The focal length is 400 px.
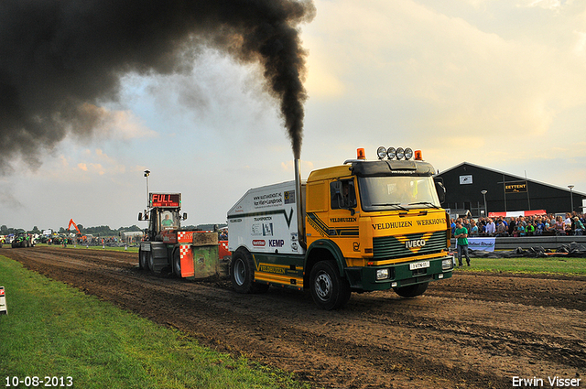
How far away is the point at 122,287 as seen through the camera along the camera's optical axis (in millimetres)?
13172

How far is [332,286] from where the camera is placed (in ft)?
26.8

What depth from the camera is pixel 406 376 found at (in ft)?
15.4

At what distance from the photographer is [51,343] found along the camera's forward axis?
655cm

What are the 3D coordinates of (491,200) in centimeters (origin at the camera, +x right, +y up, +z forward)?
(2172, -70, 4331)

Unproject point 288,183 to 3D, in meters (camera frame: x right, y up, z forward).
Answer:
(-0.10, 0.27, 9.80)

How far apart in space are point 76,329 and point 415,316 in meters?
6.46

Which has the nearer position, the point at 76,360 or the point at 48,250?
the point at 76,360

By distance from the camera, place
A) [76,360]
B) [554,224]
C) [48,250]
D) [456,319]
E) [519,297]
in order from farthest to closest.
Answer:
1. [48,250]
2. [554,224]
3. [519,297]
4. [456,319]
5. [76,360]

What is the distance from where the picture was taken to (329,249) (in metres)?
8.18

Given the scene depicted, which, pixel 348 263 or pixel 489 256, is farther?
pixel 489 256

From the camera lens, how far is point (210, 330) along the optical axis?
7.23m

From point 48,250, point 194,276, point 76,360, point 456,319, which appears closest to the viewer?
point 76,360

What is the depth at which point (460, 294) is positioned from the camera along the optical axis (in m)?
9.26

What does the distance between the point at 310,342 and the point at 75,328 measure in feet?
15.5

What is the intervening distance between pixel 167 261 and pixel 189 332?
10922mm

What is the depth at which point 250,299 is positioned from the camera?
407 inches

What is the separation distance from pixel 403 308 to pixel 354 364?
10.9 feet

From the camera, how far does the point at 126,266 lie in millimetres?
21422

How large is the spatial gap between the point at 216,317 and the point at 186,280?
7128 mm

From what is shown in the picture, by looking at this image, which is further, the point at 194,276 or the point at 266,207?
the point at 194,276

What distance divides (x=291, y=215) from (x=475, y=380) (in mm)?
5803

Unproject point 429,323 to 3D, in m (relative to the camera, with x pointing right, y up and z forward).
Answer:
(2.38, -2.25, 6.88)
